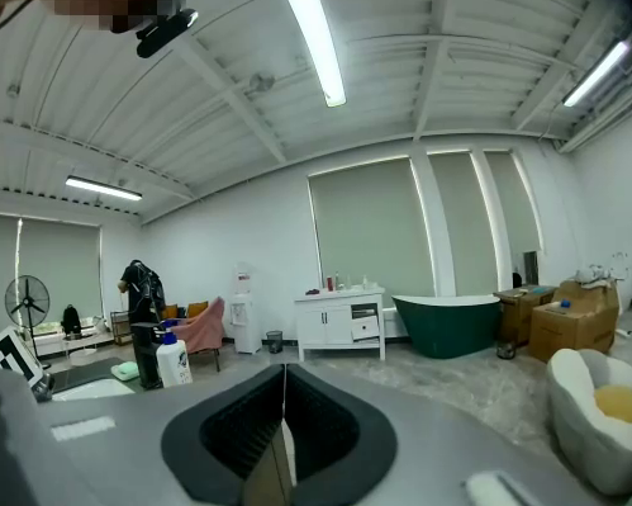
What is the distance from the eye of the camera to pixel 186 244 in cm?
322.1

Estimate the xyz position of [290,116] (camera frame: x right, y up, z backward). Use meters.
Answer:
(-0.253, 1.649, -2.054)

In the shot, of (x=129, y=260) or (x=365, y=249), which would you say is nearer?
(x=365, y=249)

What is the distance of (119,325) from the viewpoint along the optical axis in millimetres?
2332

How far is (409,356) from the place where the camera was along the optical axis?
186.4 centimetres

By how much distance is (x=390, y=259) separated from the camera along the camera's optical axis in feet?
8.484

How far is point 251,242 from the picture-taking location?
294.4 cm

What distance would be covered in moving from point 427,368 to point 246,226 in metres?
3.060

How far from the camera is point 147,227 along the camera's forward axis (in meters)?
3.543

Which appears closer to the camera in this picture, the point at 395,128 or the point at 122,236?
the point at 395,128

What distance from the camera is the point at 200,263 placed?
10.202ft

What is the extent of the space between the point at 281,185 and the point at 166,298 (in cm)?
330.0

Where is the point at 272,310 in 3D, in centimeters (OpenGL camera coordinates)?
(-64.1, -86.1, -275.0)

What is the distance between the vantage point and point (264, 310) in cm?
277.5

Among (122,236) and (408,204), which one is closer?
(408,204)

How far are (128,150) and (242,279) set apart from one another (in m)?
2.401

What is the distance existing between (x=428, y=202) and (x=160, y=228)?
5.056 m

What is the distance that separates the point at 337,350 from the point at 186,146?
3340mm

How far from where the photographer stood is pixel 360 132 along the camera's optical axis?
2.479m

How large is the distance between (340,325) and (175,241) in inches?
139.66

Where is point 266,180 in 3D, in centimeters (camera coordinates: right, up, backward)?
(-78.8, 120.6, -301.5)
